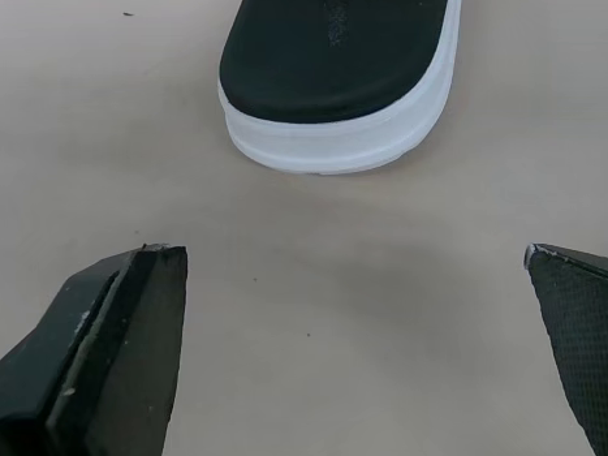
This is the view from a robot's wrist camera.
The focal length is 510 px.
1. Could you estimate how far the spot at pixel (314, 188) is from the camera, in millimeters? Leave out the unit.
161
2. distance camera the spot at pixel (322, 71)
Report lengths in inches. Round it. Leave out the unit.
6
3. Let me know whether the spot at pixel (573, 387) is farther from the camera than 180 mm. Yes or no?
No
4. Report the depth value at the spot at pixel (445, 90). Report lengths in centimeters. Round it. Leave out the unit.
15
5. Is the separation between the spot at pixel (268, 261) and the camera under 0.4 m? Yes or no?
Yes
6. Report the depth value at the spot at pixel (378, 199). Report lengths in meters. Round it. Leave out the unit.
0.15
